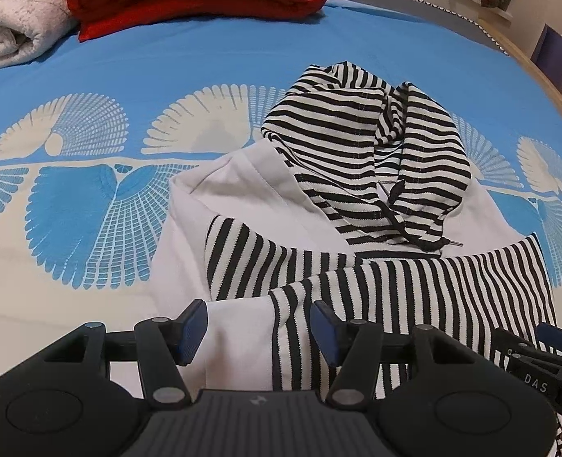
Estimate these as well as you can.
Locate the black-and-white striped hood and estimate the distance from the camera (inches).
(372, 151), 14.0 inches
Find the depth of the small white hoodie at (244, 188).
11.7 inches.
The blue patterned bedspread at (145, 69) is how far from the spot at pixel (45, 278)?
14.5 inches.
